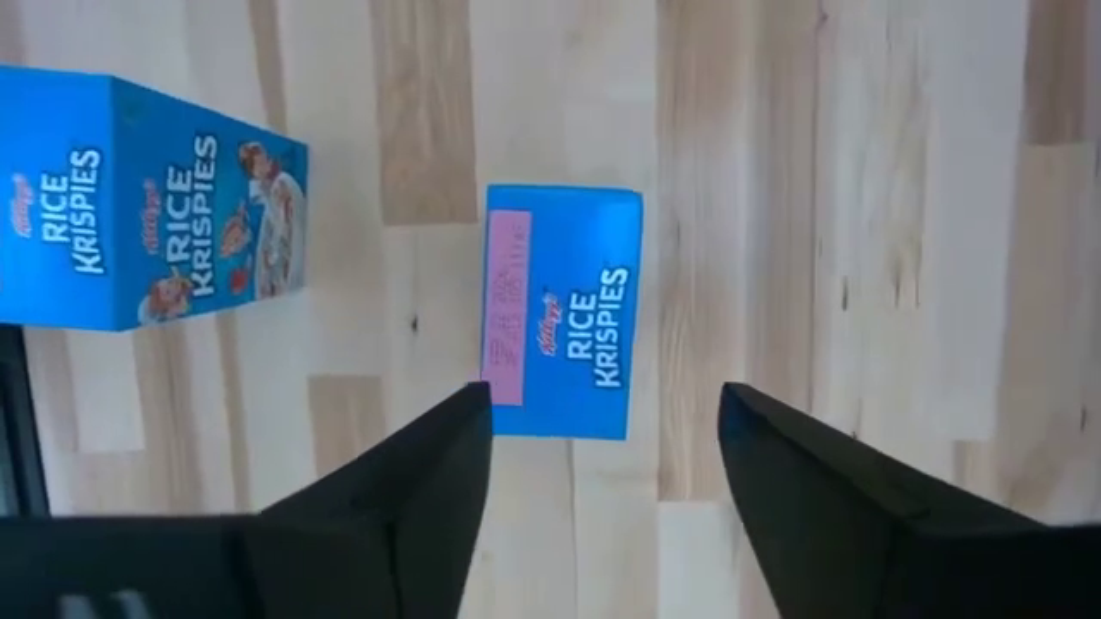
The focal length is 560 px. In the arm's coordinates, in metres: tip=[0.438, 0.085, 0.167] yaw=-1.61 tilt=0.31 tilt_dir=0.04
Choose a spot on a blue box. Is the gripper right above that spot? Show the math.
Blue box: pixel (565, 310)
Going straight down, the gripper lands at: (599, 370)
Gap right in the picture ≈ -0.010 m
Gap up in the picture ≈ 0.018 m
Picture right, in the arm's axes = (cos(yaw), sin(yaw)) = (cos(-1.61), sin(-1.61)) = (-0.039, -0.999)
Picture up, in the arm's axes = (-sin(yaw), cos(yaw)) = (0.999, -0.039)
Move = gap right × picture right + gap up × picture up = -0.010 × (-0.039, -0.999) + 0.018 × (0.999, -0.039) = (0.018, 0.009) m
New position = tip + move = (0.438, 0.085) + (0.018, 0.009) = (0.456, 0.094) m
Distance to move = √(0.018² + 0.009²) = 0.02012 m
Lined up (within 0.02 m)? 0.02012 ≥ 0.02, so no
